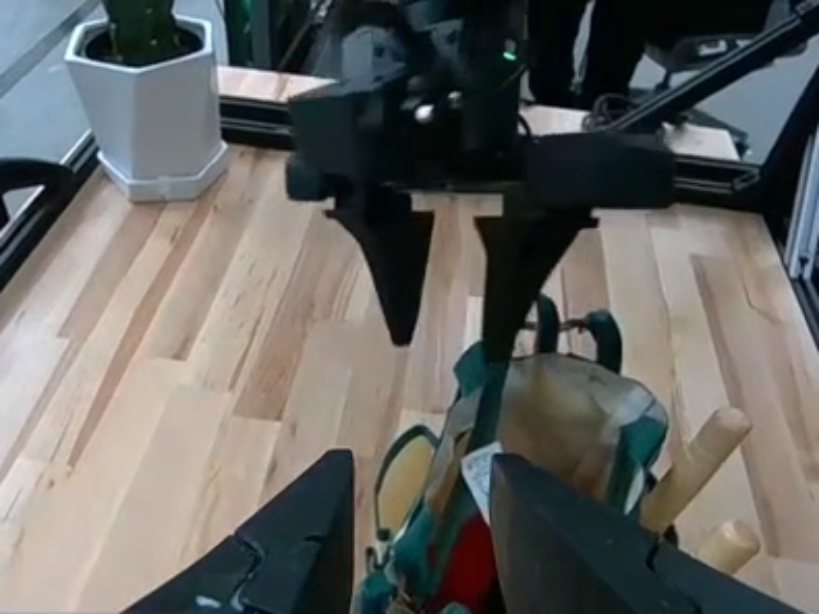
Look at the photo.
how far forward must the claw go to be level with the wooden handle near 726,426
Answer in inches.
That'd be 6.8 in.
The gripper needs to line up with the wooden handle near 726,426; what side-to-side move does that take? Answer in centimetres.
Probably 15.0 cm right.
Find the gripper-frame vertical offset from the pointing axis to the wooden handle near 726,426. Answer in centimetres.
Move the gripper 6.5 cm down.
